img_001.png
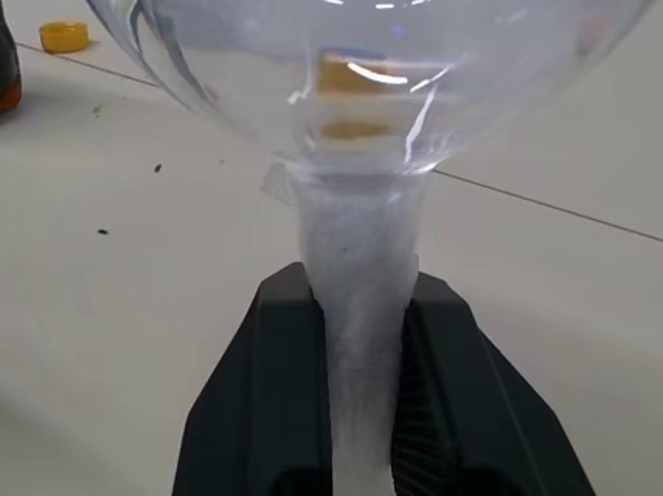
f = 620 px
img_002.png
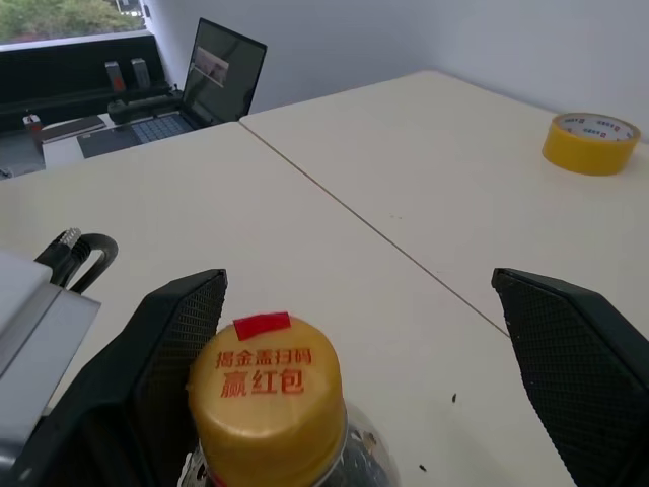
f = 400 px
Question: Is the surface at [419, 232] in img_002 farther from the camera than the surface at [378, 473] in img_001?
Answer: yes

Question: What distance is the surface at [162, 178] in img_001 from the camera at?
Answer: approximately 25.1 cm

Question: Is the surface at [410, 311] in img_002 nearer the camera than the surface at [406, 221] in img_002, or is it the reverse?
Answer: the surface at [410, 311] in img_002

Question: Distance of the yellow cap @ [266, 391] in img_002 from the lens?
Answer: approximately 7.2 cm

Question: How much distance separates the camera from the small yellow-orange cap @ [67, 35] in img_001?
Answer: approximately 37.0 cm

